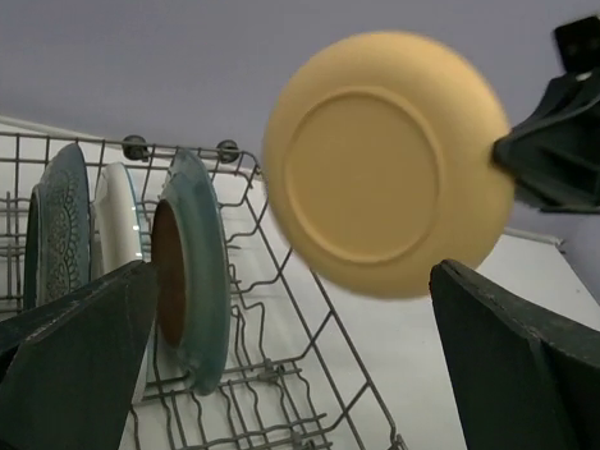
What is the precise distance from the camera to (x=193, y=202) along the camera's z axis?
404 millimetres

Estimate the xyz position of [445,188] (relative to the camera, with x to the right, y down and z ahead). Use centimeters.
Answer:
(9.0, -2.3, 30.6)

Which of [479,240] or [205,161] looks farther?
[205,161]

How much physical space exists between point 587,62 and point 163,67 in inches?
21.03

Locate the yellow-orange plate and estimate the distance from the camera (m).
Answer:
(386,164), 0.323 m

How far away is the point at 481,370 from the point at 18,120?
77.2cm

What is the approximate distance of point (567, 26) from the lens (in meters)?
0.37

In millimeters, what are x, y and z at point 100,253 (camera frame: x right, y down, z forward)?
(-153, 22, 387)

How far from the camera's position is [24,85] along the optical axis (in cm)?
68.9

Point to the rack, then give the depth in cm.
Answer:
(284,413), 50.4 cm

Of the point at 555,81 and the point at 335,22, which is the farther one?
the point at 335,22

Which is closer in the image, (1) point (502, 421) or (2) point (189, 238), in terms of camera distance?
(1) point (502, 421)

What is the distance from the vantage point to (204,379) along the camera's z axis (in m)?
0.41

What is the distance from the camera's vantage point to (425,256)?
32.2 centimetres

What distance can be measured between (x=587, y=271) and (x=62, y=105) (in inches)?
39.75

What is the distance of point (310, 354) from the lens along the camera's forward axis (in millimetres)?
577

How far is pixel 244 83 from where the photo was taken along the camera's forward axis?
0.73 m

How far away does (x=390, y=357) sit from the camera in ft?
2.03

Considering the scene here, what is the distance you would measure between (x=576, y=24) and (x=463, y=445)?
44.3 cm
